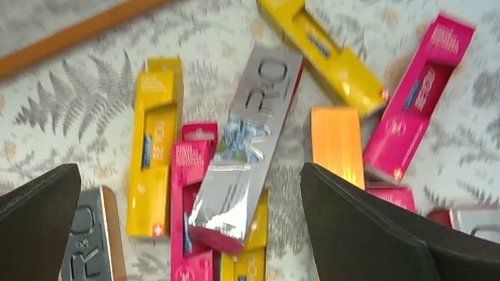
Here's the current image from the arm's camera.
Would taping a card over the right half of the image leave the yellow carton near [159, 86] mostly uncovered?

yes

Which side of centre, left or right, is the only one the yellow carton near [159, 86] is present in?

left

